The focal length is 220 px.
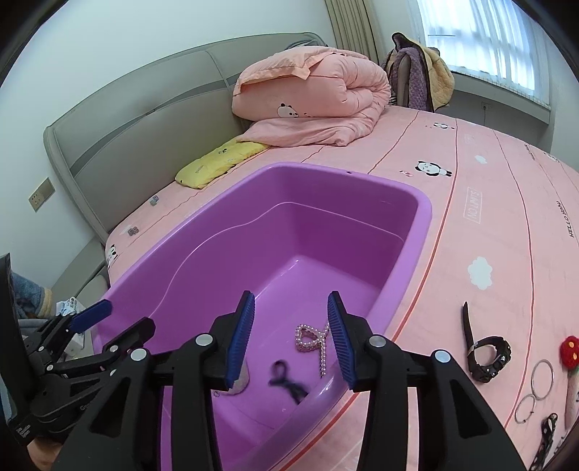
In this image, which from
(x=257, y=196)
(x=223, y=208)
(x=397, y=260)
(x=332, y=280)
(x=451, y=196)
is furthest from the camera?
(x=451, y=196)

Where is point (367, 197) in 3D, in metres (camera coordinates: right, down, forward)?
(0.096, -0.062, 0.263)

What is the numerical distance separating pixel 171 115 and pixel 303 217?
893 millimetres

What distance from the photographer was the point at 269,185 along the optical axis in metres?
0.339

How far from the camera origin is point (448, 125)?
83.6 cm

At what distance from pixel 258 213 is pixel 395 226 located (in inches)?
8.07

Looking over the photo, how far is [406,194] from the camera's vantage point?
0.217 m

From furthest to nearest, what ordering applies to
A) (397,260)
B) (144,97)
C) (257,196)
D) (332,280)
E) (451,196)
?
(144,97), (451,196), (332,280), (257,196), (397,260)

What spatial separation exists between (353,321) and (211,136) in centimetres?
112.8

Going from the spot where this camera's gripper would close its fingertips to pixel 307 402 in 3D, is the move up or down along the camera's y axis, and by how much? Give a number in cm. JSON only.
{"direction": "down", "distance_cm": 4.7}

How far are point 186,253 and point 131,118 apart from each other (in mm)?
889

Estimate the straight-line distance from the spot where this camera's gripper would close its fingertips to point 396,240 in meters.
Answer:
0.194

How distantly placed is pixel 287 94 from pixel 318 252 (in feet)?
2.368

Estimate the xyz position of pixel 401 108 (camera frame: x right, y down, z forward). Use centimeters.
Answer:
(71.7, -90.6, 111.1)

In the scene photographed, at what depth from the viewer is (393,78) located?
105.9 cm

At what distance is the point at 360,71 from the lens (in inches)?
28.42

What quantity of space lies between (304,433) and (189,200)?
802 mm

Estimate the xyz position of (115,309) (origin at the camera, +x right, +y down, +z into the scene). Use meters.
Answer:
(-0.217, 0.076, 0.203)

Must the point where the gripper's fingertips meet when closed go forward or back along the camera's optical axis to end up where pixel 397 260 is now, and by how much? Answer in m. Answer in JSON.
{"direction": "forward", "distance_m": 0.027}

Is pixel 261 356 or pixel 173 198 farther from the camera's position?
pixel 173 198

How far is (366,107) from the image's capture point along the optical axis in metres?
0.859

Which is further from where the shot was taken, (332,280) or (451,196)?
(451,196)

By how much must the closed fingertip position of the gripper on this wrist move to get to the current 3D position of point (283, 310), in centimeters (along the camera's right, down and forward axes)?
(-1.4, 6.8, 22.9)

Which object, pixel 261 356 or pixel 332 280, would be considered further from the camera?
pixel 332 280

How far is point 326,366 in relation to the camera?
272 mm

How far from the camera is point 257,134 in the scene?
2.986 feet

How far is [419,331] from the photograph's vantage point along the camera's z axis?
0.899ft
